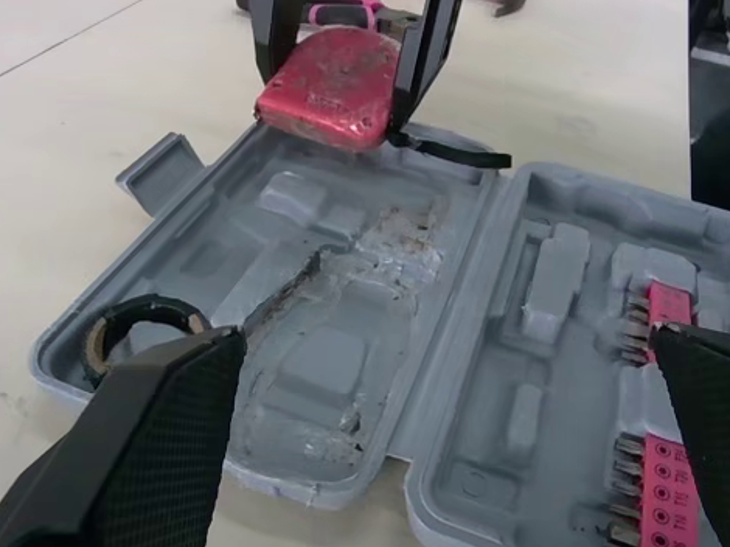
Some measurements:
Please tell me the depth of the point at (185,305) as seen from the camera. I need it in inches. 8.6
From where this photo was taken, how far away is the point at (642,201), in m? 0.276
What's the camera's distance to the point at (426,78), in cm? 26.2
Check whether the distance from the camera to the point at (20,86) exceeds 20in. No
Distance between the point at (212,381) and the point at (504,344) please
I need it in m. 0.155
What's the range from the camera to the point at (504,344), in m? 0.224
